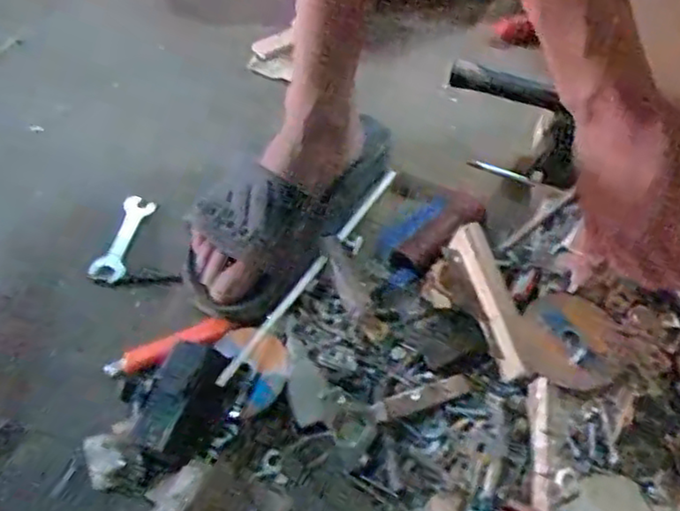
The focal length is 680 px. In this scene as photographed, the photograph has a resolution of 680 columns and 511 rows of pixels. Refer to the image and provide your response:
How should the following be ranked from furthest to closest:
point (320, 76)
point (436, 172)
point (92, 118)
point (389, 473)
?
point (92, 118) > point (436, 172) > point (320, 76) > point (389, 473)

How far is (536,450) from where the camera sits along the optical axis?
481mm

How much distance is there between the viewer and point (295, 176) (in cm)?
59.3

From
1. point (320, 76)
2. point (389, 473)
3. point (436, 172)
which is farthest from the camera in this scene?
point (436, 172)

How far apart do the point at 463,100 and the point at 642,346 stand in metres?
0.377

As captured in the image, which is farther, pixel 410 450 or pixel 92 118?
pixel 92 118

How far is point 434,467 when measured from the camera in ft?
1.663

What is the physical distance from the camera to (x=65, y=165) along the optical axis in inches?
36.97

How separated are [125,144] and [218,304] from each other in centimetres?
50.6

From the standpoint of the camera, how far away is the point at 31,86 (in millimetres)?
876

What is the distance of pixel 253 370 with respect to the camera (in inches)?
21.66

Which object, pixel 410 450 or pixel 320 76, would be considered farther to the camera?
pixel 320 76

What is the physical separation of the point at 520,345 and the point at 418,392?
0.089 metres

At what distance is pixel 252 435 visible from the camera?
0.526 metres

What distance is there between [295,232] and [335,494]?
22.1 centimetres

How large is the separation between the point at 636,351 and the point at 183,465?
0.355 meters

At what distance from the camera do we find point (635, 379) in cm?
50.1

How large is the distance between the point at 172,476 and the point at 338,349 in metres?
0.158

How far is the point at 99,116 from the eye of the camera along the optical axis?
0.956m

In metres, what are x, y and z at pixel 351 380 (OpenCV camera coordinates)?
(0.010, 0.101, 0.550)

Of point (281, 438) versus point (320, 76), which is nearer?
point (281, 438)

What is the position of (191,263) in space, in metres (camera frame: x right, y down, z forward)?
(-0.132, 0.007, 0.616)

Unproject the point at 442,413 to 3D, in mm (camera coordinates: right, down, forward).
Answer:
(82, 124, 532)
